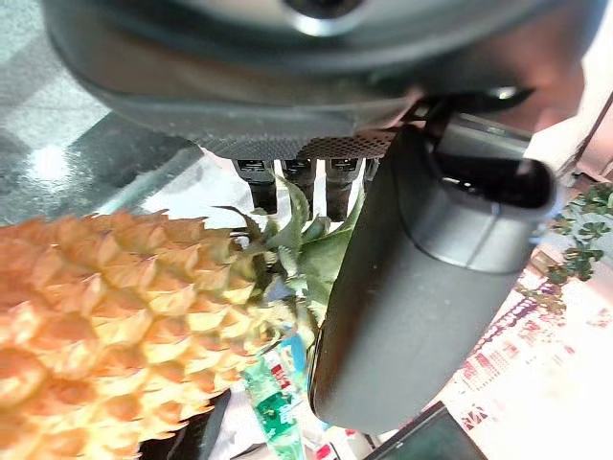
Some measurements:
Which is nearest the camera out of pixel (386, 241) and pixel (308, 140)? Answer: Pixel (386, 241)
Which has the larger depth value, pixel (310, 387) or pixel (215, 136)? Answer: Pixel (310, 387)
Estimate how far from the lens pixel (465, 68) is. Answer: 46 mm
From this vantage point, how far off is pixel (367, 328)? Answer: 71 mm
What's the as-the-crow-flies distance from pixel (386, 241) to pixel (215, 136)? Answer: 44 mm
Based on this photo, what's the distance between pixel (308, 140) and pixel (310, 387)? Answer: 89 mm
